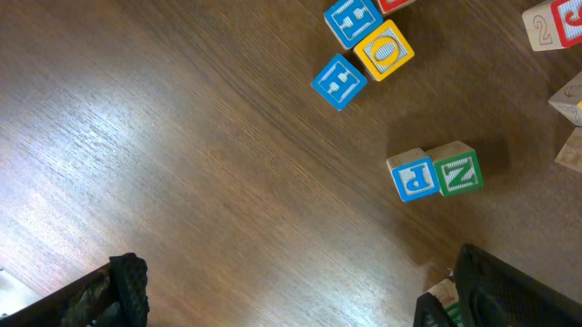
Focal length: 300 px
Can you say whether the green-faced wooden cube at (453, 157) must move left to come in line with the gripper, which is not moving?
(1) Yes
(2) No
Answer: 1
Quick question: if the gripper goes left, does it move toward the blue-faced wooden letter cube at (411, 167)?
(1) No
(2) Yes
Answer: 1
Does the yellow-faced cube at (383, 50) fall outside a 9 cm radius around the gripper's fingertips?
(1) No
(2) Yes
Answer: 2
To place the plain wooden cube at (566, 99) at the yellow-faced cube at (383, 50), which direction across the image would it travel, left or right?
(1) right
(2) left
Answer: 2
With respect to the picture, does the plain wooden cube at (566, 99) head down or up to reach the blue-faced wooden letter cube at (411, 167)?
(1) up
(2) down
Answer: 2
